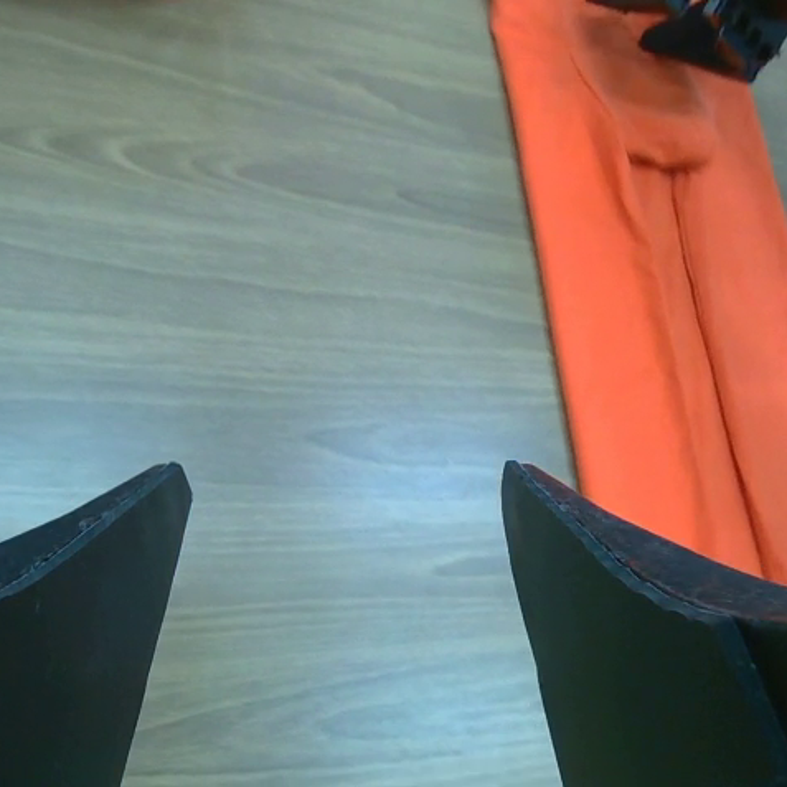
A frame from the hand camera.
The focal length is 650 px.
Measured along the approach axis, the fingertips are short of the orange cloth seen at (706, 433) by 16.4 centimeters.
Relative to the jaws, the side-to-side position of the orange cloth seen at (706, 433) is 22.4 centimeters right.
